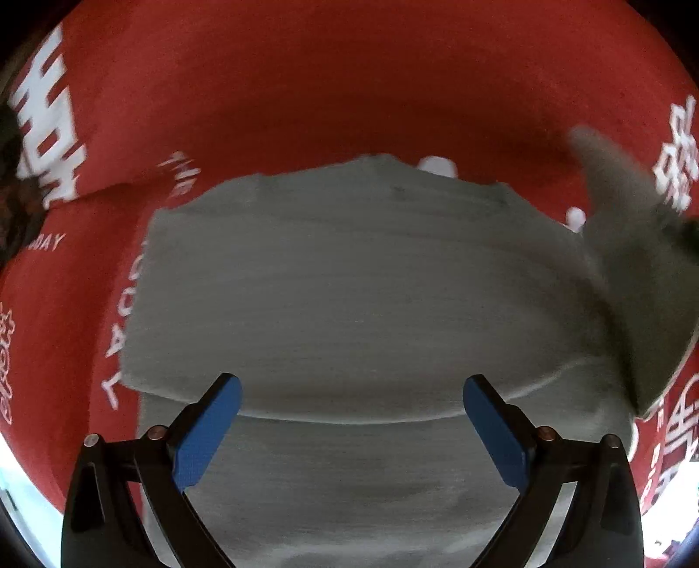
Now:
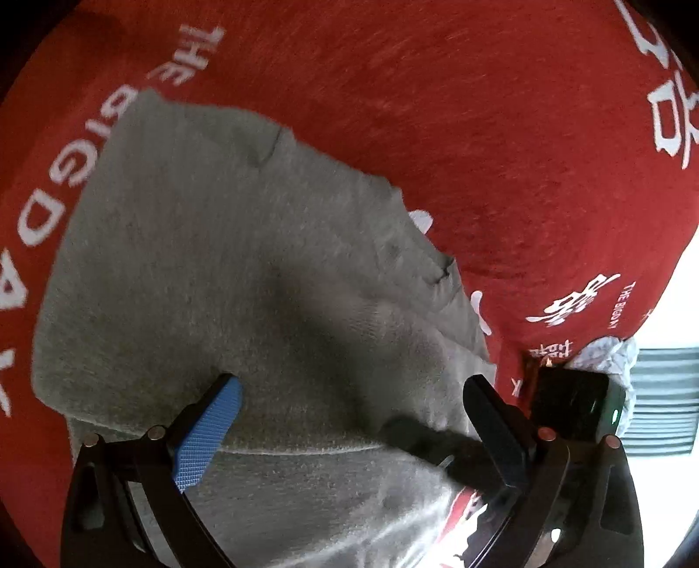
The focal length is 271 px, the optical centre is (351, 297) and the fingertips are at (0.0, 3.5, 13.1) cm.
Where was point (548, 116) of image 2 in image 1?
out of view
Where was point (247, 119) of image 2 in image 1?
[227, 188]
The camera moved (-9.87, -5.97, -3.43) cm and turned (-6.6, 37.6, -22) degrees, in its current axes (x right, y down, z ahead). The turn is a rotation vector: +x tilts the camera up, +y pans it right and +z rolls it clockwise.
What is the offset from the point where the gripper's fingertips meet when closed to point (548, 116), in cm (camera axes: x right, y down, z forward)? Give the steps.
Same point in image 1: out of view, so can't triangulate
Depth by eye ≈ 12.1 cm
Right of the camera ≈ 14.1 cm
Down from the camera ≈ -12.9 cm
Offset = (right, down, depth) - fingertips = (14.1, -12.9, 12.1) - (0.0, 3.5, 13.1) = (14.1, -16.4, -1.0) cm
Would the fingertips close on that exact spot? no
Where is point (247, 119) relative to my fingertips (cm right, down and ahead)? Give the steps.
Same point in image 1: (227, 188)
Lens distortion: large, but it mostly cancels out here
Without the rotation = (227, 188) rotated by (6.6, -37.6, 22) degrees = (-44, -92)
Parallax in x = -44 - 247 = -291 px
Pixels from centre = -44 - 351 = -395 px
Depth = (focal length * move right - pixels from centre * move ahead) / parallax = (271 * (-9.87) - (-395) * (-3.43)) / (-291) = (-2674.77 - 1354.85) / (-291) = -4029.62 / (-291) = 13.8 cm
Right of the camera ≈ -6.7 cm
Down from the camera ≈ -11.5 cm
Offset = (right, down, depth) - fingertips = (-6.7, -11.5, 13.8) - (0.0, 3.5, 13.1) = (-6.7, -15.0, 0.7) cm
Would the fingertips close on that exact spot? no
